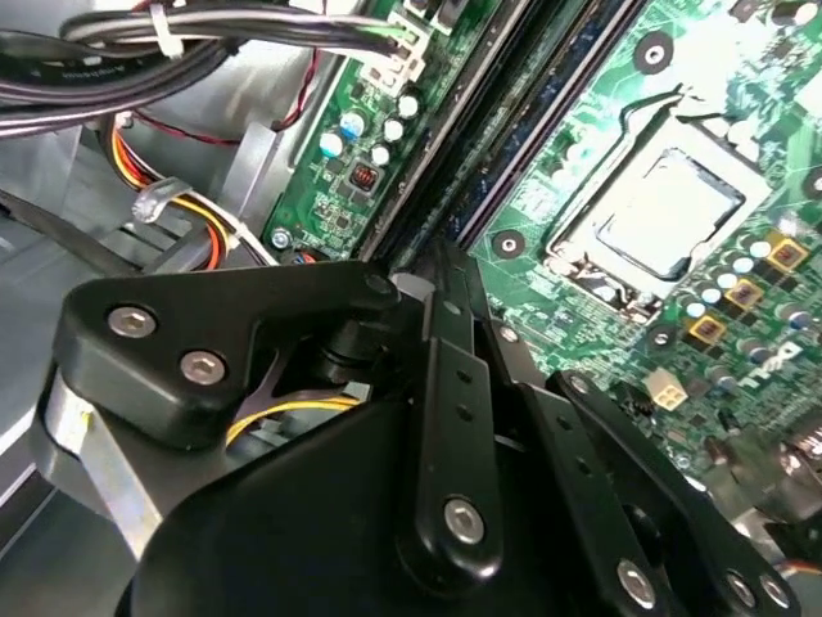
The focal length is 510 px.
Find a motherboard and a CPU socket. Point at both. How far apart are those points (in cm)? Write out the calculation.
Motherboard: at (649, 251), depth ≈ 18.1 cm
CPU socket: at (672, 192), depth ≈ 17.0 cm
Offset across the image ≈ 1.9 cm
Depth offset = 18.1 − 17.0 = 1.1 cm
Total distance = √(offset across the image² + depth offset²) = √(1.9² + 1.1²) = 2.2 cm
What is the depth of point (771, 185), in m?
0.17
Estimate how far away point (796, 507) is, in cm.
19.6
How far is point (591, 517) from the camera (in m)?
0.07
